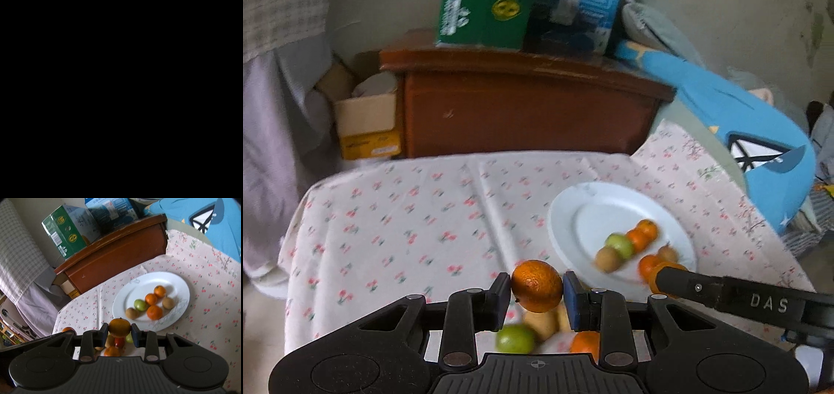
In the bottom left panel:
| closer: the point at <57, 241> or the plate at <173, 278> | plate at <173, 278> |
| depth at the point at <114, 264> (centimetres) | 43 |
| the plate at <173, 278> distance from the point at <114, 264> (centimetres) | 24 |
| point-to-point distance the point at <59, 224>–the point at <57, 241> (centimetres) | 7 |
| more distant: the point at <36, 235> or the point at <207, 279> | point at <36, 235> |
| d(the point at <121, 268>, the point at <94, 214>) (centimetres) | 39 |
